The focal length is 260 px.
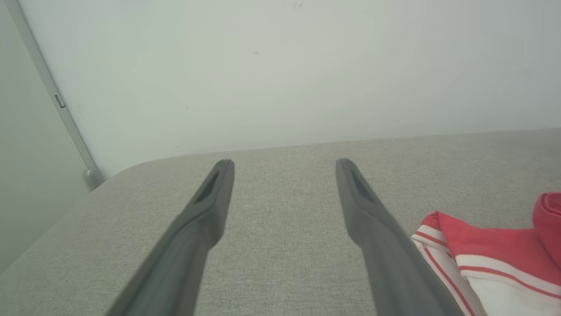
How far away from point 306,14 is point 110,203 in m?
0.536

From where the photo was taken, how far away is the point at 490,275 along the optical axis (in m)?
0.183

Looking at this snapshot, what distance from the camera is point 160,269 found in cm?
6.7

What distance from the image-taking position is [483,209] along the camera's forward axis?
0.275m

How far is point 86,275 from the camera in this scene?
0.943ft

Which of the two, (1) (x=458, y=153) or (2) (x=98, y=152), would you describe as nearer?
(1) (x=458, y=153)

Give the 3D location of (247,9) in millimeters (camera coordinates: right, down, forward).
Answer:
(-76, -340, 579)

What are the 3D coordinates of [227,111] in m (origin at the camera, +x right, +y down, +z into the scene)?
(-0.141, -0.128, 0.703)

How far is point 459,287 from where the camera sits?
20.9 cm

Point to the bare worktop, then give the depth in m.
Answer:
[274, 262], 0.262 m

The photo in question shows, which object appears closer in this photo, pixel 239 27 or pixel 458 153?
pixel 458 153

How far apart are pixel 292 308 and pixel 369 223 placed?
7.22 inches

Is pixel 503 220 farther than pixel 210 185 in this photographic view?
Yes

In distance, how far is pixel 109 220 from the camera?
0.372m

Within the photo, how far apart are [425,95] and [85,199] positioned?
75.9 centimetres

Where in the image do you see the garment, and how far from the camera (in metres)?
[491, 241], 0.218 metres

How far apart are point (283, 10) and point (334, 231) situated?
0.508 metres

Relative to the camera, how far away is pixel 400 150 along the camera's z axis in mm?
429

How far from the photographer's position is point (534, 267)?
200 mm
